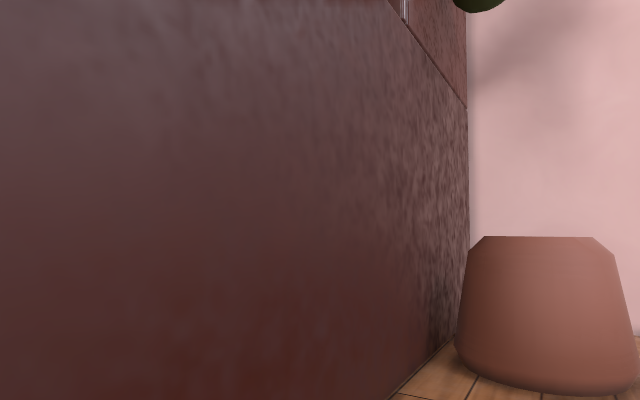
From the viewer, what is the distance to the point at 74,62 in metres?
0.301

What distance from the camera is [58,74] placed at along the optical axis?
0.291 metres

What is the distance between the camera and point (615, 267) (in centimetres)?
92.8

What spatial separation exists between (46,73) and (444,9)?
1344 millimetres

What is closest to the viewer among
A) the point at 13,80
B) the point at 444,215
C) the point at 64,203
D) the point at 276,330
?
the point at 13,80

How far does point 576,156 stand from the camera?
58.81 inches

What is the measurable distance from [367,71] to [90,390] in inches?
25.85

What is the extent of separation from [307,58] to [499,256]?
2.125 feet

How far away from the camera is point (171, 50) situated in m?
0.378

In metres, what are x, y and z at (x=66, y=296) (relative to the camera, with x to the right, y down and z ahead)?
(-0.175, 0.067, 0.291)

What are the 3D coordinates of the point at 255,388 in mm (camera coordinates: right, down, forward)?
(-72, 209, 467)

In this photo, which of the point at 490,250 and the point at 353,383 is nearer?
the point at 353,383

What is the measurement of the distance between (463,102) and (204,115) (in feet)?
4.600

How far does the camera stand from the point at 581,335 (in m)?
0.849

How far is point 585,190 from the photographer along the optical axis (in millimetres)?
1473

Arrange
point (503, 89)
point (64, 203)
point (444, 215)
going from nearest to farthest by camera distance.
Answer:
point (64, 203)
point (444, 215)
point (503, 89)

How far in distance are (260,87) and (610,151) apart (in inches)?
56.39

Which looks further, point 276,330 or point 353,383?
point 353,383

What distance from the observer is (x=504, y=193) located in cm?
160.1

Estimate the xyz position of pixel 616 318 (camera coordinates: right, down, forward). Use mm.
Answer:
(617, 247, 876)

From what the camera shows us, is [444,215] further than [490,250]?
Yes

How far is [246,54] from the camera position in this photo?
47.1cm

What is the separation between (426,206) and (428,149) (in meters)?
0.159
